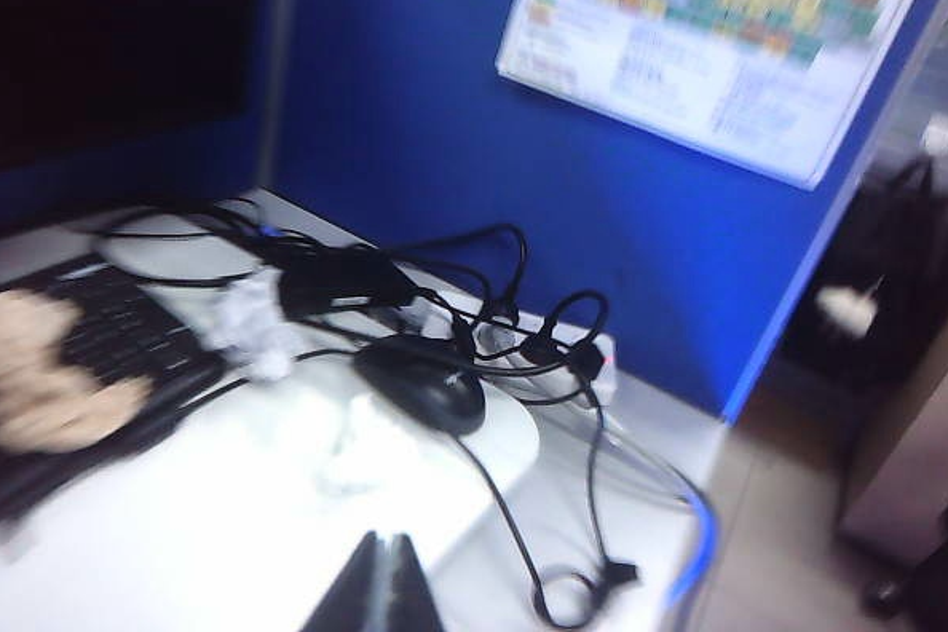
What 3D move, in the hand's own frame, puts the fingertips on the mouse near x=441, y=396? Left: 0.2 inches, down: 10.2 inches, forward: 13.1 inches
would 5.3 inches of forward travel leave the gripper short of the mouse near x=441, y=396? Yes
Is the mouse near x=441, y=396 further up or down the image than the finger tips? Up
